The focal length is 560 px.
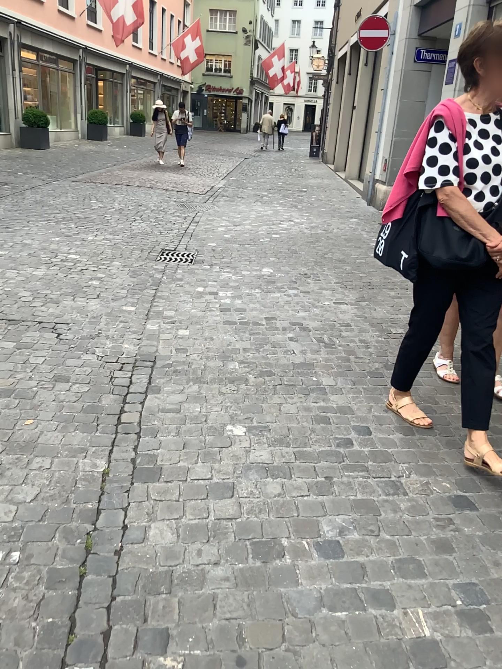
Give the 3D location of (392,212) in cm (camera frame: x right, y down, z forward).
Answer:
(62, -50, 243)

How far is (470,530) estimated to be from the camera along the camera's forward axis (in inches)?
77.0

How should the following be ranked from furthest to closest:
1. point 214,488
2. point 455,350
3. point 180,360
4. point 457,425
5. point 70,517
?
point 180,360, point 455,350, point 457,425, point 214,488, point 70,517

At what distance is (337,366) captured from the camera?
3279mm

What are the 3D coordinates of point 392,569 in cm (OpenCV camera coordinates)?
(45, 77, 177)

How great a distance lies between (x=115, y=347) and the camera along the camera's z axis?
3.38 meters

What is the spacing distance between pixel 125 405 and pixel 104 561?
1043 mm

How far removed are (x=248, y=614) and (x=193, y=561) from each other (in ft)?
0.84

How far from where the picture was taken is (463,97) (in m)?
2.19

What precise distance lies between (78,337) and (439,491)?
2315mm

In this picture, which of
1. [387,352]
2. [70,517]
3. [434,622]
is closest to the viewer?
[434,622]

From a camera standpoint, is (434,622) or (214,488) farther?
(214,488)

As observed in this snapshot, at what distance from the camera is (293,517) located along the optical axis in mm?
1979

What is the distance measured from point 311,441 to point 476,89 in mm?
1579

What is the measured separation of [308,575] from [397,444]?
0.91 meters

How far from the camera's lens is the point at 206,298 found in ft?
14.4

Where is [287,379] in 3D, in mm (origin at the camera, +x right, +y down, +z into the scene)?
(208, 287, 3078)

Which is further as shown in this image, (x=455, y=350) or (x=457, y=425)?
(x=455, y=350)

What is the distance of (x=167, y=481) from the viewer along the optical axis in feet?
7.05

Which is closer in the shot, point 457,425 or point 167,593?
point 167,593

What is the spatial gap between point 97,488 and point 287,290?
2.88m

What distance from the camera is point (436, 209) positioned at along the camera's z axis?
2.16 meters

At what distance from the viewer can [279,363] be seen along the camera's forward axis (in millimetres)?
3277
